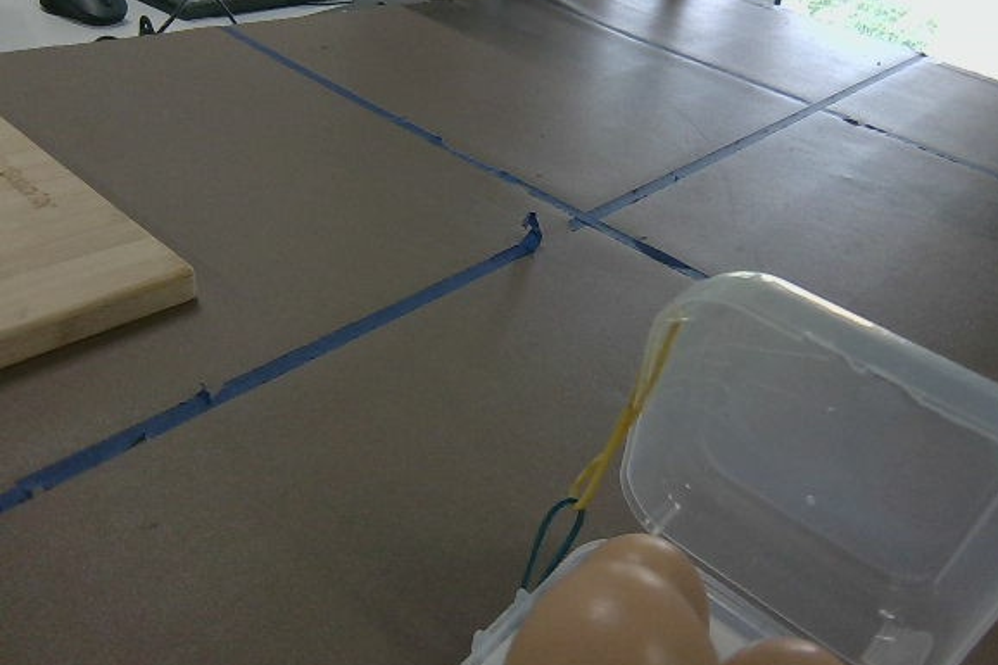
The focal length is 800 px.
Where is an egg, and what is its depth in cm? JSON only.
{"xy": [612, 645], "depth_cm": 14.8}
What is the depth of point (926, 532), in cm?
20.6
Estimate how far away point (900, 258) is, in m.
0.553
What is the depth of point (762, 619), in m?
0.238
